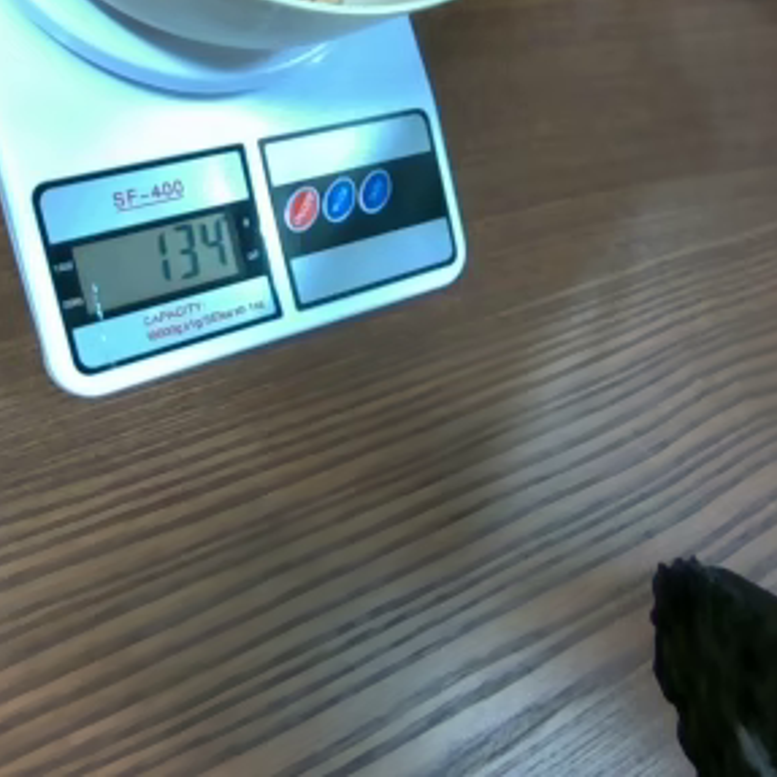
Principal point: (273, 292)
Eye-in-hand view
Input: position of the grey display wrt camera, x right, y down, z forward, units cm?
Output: [-3.2, -0.9, 26.0]
